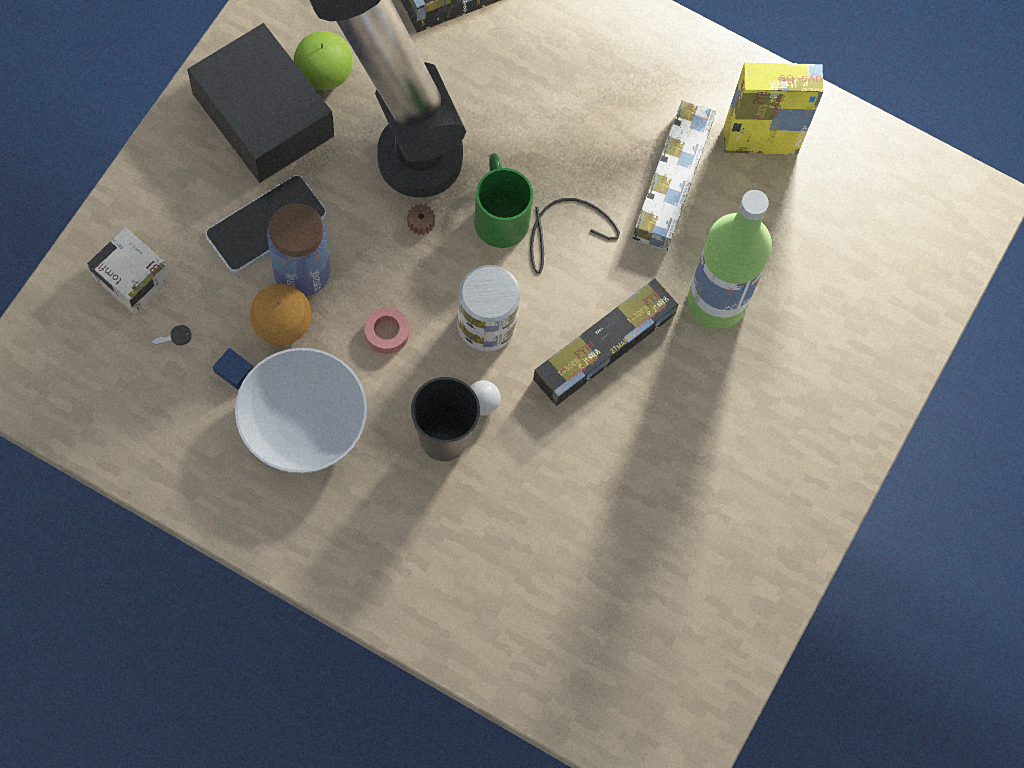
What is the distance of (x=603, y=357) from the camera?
247.9 cm

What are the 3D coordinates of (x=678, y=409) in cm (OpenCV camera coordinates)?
(20.7, 3.2, 250.1)

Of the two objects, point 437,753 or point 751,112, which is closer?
point 751,112

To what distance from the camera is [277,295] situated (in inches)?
96.58

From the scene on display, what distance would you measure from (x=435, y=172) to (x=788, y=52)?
3.897ft

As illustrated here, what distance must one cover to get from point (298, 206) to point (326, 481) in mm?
334

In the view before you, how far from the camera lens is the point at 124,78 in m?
3.46

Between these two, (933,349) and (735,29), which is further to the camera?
(735,29)

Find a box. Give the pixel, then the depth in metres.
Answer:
(261, 102), 2.535 metres

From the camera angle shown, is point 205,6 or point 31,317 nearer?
point 31,317

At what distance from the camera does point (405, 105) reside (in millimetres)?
2364

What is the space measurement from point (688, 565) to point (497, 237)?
1.558 feet

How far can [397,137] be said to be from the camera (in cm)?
245.0

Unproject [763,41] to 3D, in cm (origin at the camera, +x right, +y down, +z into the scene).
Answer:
(44.2, -60.2, 354.5)

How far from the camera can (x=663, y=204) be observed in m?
2.55

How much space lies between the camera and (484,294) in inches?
95.32

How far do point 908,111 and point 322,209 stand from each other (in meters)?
1.36

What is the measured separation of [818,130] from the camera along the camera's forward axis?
8.654 ft

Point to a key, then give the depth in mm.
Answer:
(176, 336), 2498 mm
